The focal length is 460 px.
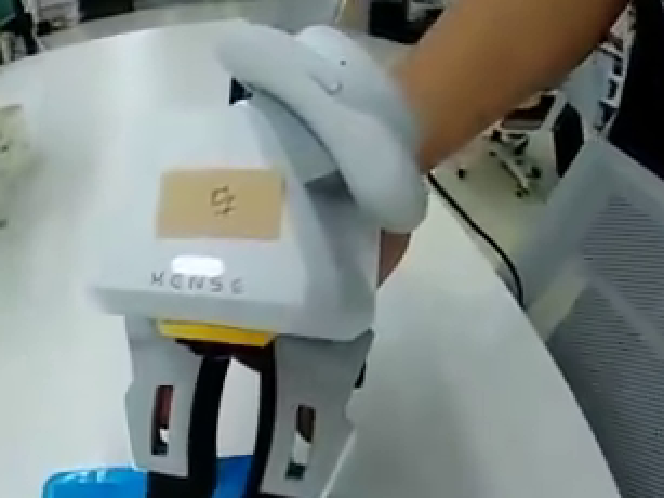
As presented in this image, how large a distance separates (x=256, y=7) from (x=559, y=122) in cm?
412.7

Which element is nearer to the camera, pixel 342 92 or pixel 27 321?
pixel 342 92

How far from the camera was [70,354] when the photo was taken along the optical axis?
0.283 metres

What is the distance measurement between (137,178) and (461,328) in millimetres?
303

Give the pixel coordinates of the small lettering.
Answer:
[200,284]

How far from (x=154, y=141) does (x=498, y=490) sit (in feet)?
0.872

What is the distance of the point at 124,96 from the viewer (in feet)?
2.450

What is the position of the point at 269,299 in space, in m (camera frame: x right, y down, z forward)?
(-0.012, 0.010, 0.086)

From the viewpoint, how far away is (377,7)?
15.441ft

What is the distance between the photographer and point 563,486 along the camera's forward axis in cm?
24.8

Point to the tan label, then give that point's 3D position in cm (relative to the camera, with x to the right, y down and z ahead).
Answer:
[221,204], at (-2.2, -0.9, 8.9)

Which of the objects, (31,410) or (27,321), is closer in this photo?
(31,410)

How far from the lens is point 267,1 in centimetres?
536.8

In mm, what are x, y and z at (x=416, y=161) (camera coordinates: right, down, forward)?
(19, -19, 97)

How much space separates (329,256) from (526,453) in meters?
0.251

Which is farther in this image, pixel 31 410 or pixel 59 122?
pixel 59 122

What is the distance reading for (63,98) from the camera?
0.772 m

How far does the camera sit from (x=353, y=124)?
90 millimetres

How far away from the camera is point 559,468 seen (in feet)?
0.847
